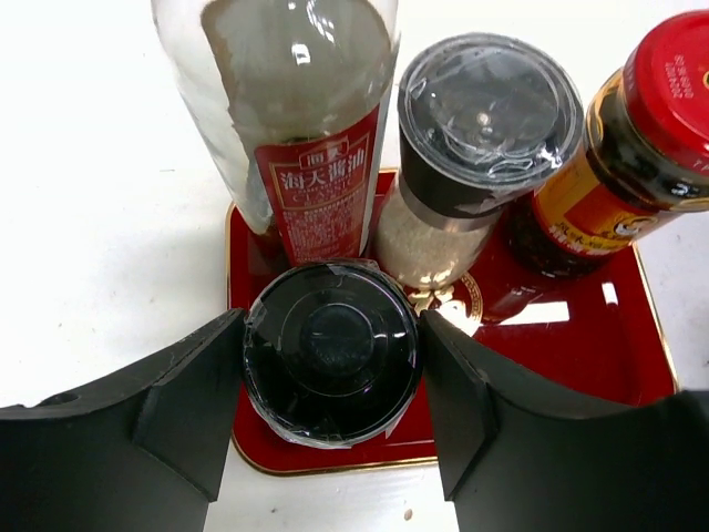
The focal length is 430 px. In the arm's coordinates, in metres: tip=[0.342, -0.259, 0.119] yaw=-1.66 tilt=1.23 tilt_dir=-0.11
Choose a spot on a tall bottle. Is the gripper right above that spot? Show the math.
Tall bottle: pixel (284, 80)
Where the gripper would land: (332, 320)
Offset right in the image ≈ -0.014 m
Offset up in the image ≈ 0.043 m
Image right, in the arm's axes = (cos(yaw), sin(yaw)) = (cos(-1.66), sin(-1.66)) = (-0.089, -0.996)
Image up, in the arm's axes = (-sin(yaw), cos(yaw)) = (0.996, -0.089)
Move = offset right · image right + offset up · image up = -0.014 · (-0.089, -0.996) + 0.043 · (0.996, -0.089) = (0.044, 0.010) m
Goal = tip + move = (0.342, -0.259) + (0.044, 0.010) = (0.386, -0.249) m
Length of the move = √(0.044² + 0.010²) = 0.045 m
Lined up (within 0.02 m)? 0.045 ≥ 0.02, so no
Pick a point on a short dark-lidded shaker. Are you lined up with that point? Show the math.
Short dark-lidded shaker: pixel (491, 111)
Where the gripper would land: (332, 320)
Offset right in the image ≈ 0.051 m
Offset up in the image ≈ 0.062 m
Image right, in the arm's axes = (cos(yaw), sin(yaw)) = (cos(-1.66), sin(-1.66)) = (-0.089, -0.996)
Image up, in the arm's axes = (-sin(yaw), cos(yaw)) = (0.996, -0.089)
Move = offset right · image right + offset up · image up = 0.051 · (-0.089, -0.996) + 0.062 · (0.996, -0.089) = (0.057, -0.056) m
Goal = tip + move = (0.342, -0.259) + (0.057, -0.056) = (0.399, -0.315) m
Length of the move = √(0.057² + (-0.056)²) = 0.080 m
Lined up (within 0.02 m)? 0.080 ≥ 0.02, so no
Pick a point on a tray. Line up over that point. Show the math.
Tray: pixel (587, 333)
Where the gripper would land: (332, 320)
Offset right in the image ≈ 0.152 m
Offset up in the image ≈ 0.017 m, after correcting for the viewing angle (in raw pixels, the point is below the landing spot)
Image right, in the arm's axes = (cos(yaw), sin(yaw)) = (cos(-1.66), sin(-1.66)) = (-0.089, -0.996)
Image up, in the arm's axes = (-sin(yaw), cos(yaw)) = (0.996, -0.089)
Move = offset right · image right + offset up · image up = 0.152 · (-0.089, -0.996) + 0.017 · (0.996, -0.089) = (0.003, -0.153) m
Goal = tip + move = (0.342, -0.259) + (0.003, -0.153) = (0.345, -0.412) m
Length of the move = √(0.003² + (-0.153)²) = 0.153 m
Already lined up (within 0.02 m)? 0.153 ≥ 0.02, so no
